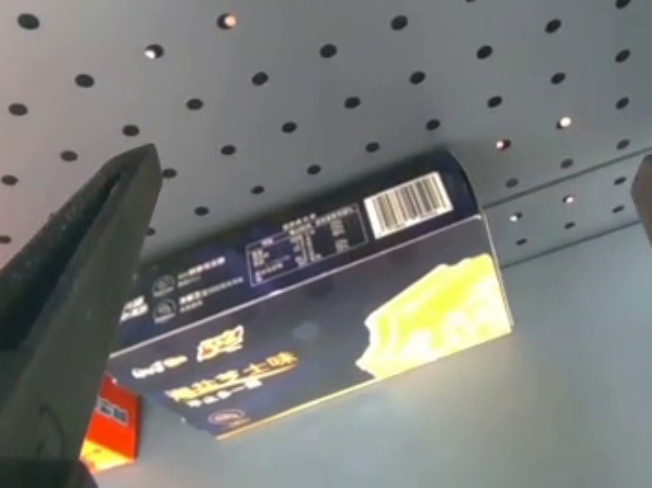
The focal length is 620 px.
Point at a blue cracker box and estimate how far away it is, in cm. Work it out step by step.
Pixel: (338, 293)
Edges: (113, 374), (489, 235)
Apparent span = √((489 − 113)² + (374 − 235)²) = 401 px
Real span ≈ 15.7 cm
Distance = focal length × real span / apparent span = 620 × 15.7 / 401 = 24.3 cm
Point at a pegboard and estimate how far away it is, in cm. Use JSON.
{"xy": [297, 21], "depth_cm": 19.7}
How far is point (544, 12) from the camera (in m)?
0.210
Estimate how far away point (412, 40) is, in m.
0.210
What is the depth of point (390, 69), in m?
0.217
